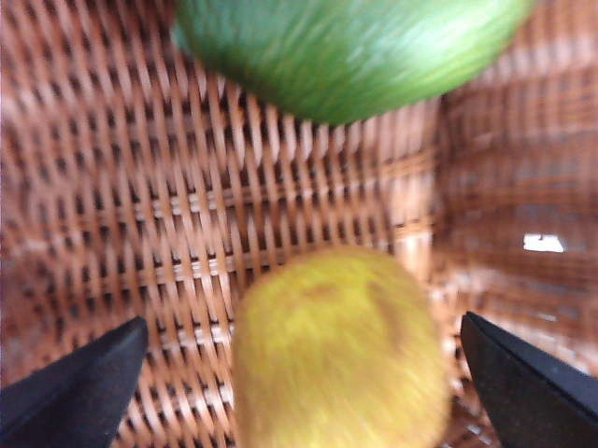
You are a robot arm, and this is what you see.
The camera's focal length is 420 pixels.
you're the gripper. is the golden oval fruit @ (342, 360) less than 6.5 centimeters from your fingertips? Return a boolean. True
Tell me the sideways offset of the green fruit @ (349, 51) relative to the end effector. 0.8 centimeters to the right to line up with the green fruit @ (349, 51).
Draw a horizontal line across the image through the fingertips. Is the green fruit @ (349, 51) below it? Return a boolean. False.
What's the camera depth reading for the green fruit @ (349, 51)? 8.9 centimeters.
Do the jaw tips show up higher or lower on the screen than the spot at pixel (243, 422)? In the picture, the jaw tips appear higher than the spot at pixel (243, 422).
